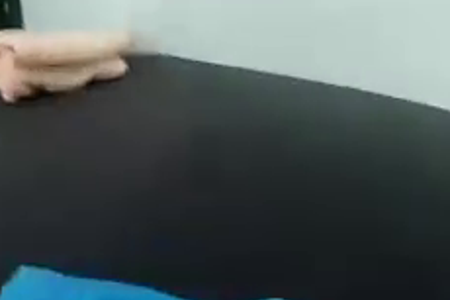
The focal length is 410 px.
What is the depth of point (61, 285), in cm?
17.7
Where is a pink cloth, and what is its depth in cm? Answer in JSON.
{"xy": [18, 61], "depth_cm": 41.6}
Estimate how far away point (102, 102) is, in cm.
42.8
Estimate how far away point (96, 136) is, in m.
0.353
